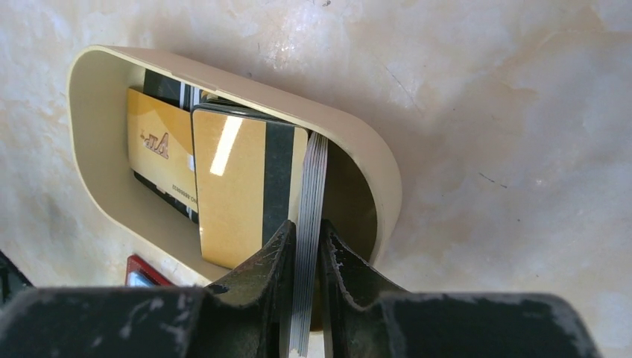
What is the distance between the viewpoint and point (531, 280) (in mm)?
138

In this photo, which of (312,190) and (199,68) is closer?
(312,190)

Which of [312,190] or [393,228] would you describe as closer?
[312,190]

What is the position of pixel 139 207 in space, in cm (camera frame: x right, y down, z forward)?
(-11.4, 1.7, 20.7)

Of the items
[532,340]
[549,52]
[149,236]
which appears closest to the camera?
[532,340]

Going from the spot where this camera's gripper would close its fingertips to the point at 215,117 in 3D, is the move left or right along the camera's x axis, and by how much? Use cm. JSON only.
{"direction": "left", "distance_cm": 4.1}

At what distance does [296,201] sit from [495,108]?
3.51 inches

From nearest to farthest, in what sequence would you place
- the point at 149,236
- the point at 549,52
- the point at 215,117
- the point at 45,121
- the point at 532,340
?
the point at 532,340 < the point at 549,52 < the point at 215,117 < the point at 149,236 < the point at 45,121

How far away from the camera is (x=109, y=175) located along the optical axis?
20.9 cm

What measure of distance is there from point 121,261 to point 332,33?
0.908ft

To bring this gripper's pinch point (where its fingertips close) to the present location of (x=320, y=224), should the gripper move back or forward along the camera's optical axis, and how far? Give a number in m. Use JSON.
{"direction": "back", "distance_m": 0.025}

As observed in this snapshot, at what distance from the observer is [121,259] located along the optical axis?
11.54 inches

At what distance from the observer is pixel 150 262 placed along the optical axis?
0.271m

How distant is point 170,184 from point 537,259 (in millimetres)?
195

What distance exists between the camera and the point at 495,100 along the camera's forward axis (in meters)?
0.125

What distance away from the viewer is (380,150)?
131mm

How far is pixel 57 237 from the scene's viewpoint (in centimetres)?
34.1

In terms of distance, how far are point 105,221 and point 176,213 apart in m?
0.124

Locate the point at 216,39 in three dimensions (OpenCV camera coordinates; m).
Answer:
(-0.054, -0.077, 0.175)

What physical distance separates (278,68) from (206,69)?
0.037 metres

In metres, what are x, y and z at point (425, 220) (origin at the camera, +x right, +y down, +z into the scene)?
(0.052, 0.018, 0.152)

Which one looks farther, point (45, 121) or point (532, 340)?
point (45, 121)

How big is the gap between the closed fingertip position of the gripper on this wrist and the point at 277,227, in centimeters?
1.5

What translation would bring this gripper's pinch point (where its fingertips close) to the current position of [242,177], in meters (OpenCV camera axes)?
(-0.030, -0.022, 0.001)

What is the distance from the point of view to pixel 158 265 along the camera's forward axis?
0.267 metres

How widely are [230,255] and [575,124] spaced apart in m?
0.161

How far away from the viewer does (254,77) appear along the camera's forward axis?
0.560 ft
